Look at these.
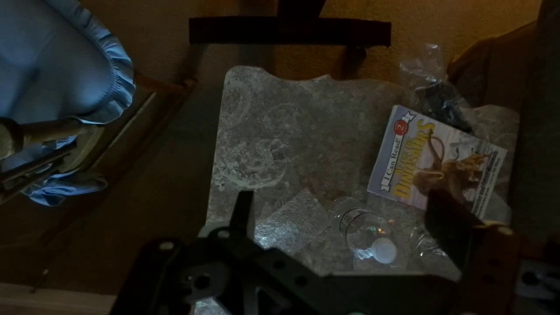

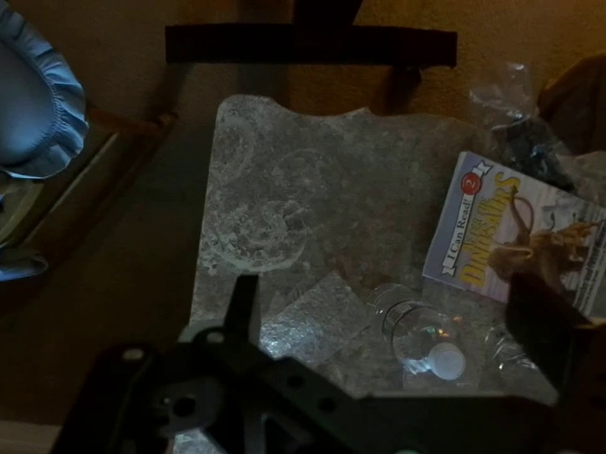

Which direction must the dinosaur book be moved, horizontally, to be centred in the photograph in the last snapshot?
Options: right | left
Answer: left
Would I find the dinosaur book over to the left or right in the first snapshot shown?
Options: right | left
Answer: right
